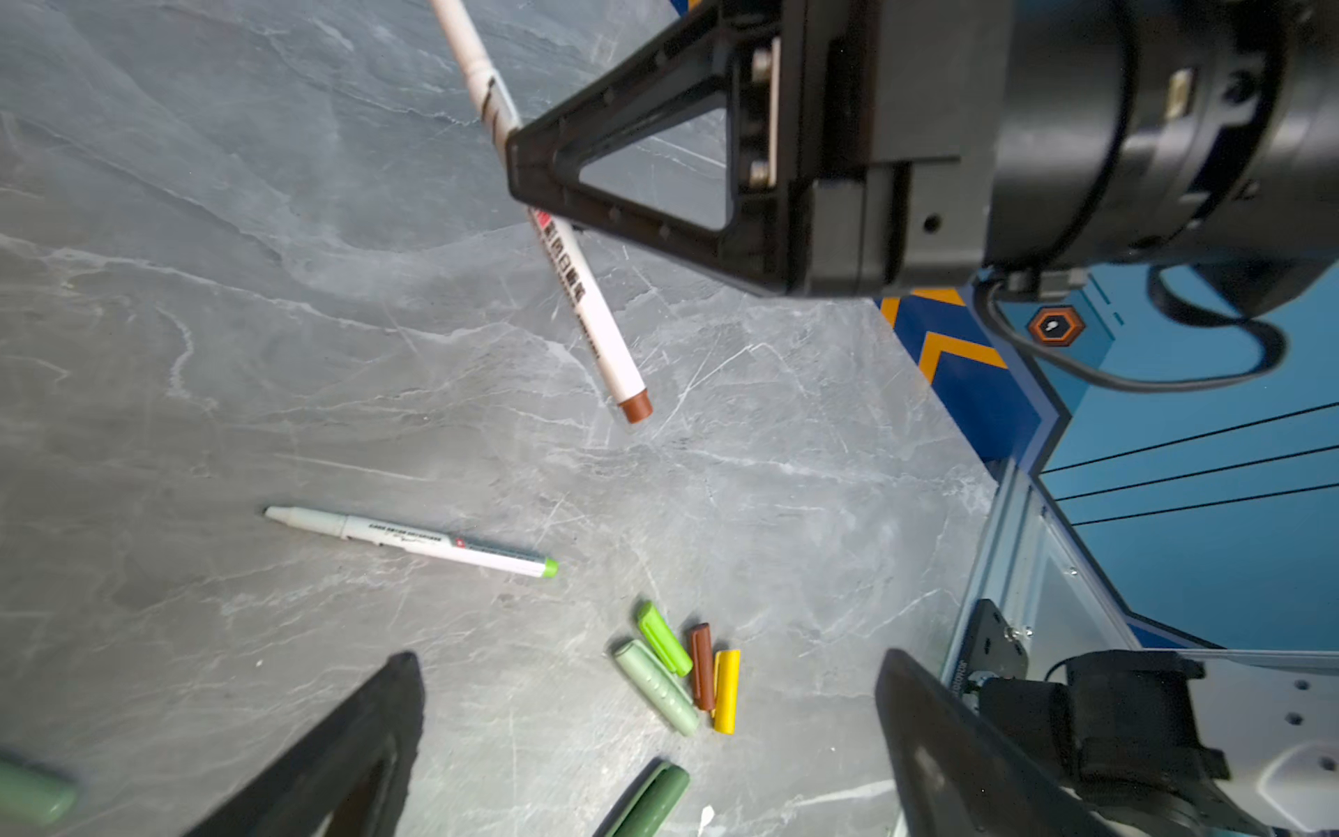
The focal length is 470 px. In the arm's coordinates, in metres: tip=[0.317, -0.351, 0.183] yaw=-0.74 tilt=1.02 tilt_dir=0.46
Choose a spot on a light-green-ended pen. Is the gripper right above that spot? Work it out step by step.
Light-green-ended pen: pixel (413, 540)
Where the gripper would land: (478, 665)
Error right in the image: about -0.039 m
Error up in the image: about 0.050 m
Image right, in the arm's axes = (cos(yaw), sin(yaw)) = (cos(-0.74), sin(-0.74)) = (0.738, -0.674)
Image up, in the arm's axes = (-sin(yaw), cos(yaw)) = (0.674, 0.738)
Move = error right * image right + error up * image up = -0.039 * (0.738, -0.674) + 0.050 * (0.674, 0.738) = (0.005, 0.063) m
New position = tip + move = (0.317, -0.351) + (0.005, 0.063) = (0.322, -0.288) m
Distance to move = sqrt(0.005^2 + 0.063^2) = 0.063 m
Lined up (within 0.02 m)? 0.063 >= 0.02, so no
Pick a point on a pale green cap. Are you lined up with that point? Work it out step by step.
Pale green cap: pixel (656, 688)
Where the gripper would land: (478, 665)
Error right in the image: about 0.094 m
Error up in the image: about -0.011 m
Image right, in the arm's axes = (cos(yaw), sin(yaw)) = (cos(-0.74), sin(-0.74)) = (0.738, -0.674)
Image up, in the arm's axes = (-sin(yaw), cos(yaw)) = (0.674, 0.738)
Move = error right * image right + error up * image up = 0.094 * (0.738, -0.674) + (-0.011) * (0.674, 0.738) = (0.062, -0.071) m
New position = tip + move = (0.317, -0.351) + (0.062, -0.071) = (0.379, -0.422) m
Distance to move = sqrt(0.062^2 + (-0.071)^2) = 0.094 m
Lined up (within 0.02 m)? 0.094 >= 0.02, so no
